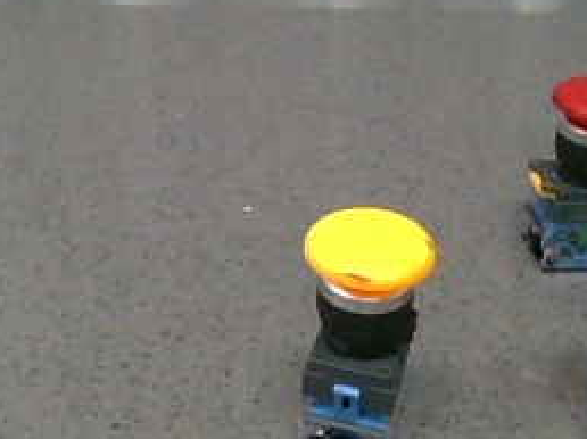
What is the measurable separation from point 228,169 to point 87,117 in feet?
0.32

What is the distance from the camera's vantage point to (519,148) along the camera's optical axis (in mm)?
479

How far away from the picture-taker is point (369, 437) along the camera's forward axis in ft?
0.92

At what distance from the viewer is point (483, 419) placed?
0.31 metres

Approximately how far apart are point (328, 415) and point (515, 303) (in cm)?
11.8

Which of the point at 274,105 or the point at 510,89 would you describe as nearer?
the point at 274,105

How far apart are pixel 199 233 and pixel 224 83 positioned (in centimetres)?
16.8

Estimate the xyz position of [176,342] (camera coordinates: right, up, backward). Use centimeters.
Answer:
(-4.3, -4.5, -33.3)

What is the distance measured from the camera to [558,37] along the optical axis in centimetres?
63.5

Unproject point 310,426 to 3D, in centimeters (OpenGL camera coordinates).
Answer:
(0.5, -6.4, -28.5)

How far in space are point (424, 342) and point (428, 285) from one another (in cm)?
3.7

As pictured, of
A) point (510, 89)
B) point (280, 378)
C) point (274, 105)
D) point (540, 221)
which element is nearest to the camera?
point (280, 378)

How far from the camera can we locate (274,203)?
0.42m

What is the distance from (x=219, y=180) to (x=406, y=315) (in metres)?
0.19

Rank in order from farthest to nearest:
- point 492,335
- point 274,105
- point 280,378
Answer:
point 274,105 → point 492,335 → point 280,378

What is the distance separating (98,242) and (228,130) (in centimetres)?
12.4

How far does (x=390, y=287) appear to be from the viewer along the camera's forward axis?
0.841ft

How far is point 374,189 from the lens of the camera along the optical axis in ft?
1.43

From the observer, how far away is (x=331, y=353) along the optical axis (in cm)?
27.6

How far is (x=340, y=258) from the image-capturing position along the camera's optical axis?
261mm

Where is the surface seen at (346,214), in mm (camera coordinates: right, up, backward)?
(16, 2, -277)

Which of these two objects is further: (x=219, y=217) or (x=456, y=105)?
(x=456, y=105)
